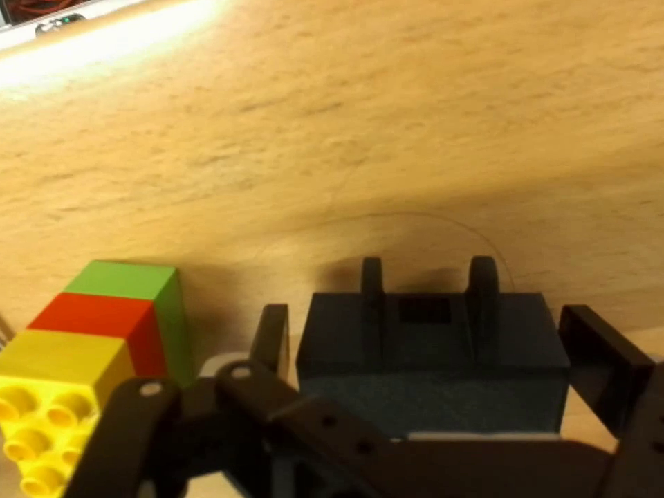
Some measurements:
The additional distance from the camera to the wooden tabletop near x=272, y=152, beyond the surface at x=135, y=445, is 6.3 cm.
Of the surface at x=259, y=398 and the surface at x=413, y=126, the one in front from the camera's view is the surface at x=259, y=398.
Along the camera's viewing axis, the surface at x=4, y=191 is 17.1 cm out.
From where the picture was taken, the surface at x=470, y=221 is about 15.7 cm away.
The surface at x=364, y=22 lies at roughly 13.3 cm from the camera.
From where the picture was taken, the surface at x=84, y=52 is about 14.5 cm away.
